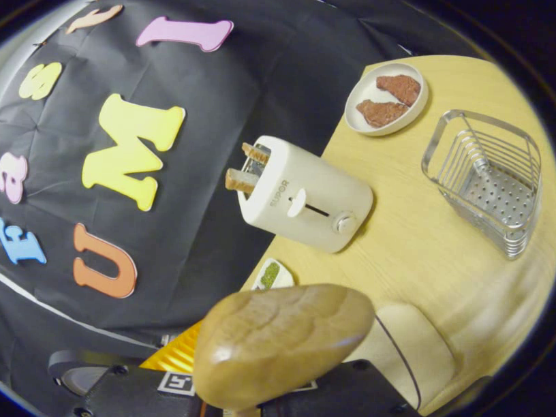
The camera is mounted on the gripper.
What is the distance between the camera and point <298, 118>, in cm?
58.9
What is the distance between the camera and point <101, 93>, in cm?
45.6
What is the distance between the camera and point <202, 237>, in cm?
66.7
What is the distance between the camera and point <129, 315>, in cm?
66.3
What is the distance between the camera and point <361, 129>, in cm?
39.1
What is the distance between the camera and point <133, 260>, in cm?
63.8
